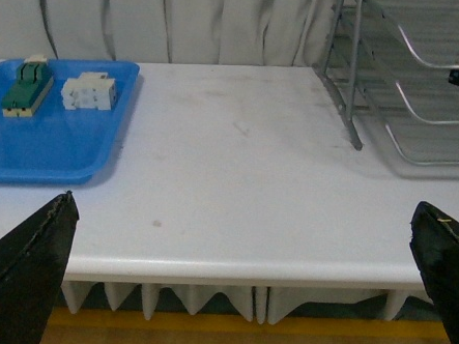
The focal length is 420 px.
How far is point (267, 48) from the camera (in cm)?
78.6
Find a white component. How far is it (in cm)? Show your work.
Pixel: (89, 90)
Opposite edges: (61, 91), (115, 91)
Size in pixels = 115 - 61 = 54 px
True size: about 8.2 cm
Depth = focal length * true size / size in pixels = 420 * 8.2 / 54 = 63.8 cm
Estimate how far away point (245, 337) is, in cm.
98.9
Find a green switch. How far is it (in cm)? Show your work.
Pixel: (28, 87)
Opposite edges: (13, 82), (43, 98)
Size in pixels = sqrt((43 - 13)^2 + (98 - 82)^2) = 34 px
True size: about 5.7 cm
Depth = focal length * true size / size in pixels = 420 * 5.7 / 34 = 70.4 cm
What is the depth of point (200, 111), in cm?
65.9
